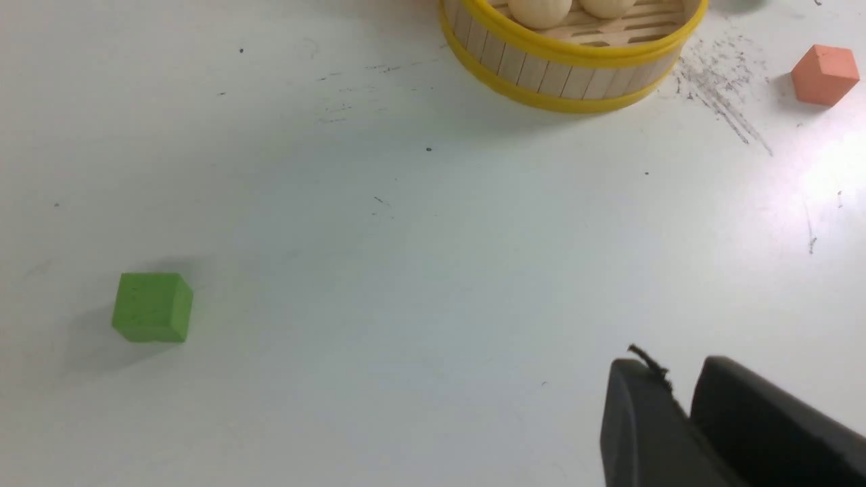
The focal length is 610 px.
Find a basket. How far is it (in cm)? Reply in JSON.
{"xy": [584, 66], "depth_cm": 47.0}
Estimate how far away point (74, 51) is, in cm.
49.8
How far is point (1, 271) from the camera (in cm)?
41.1
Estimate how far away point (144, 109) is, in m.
0.480
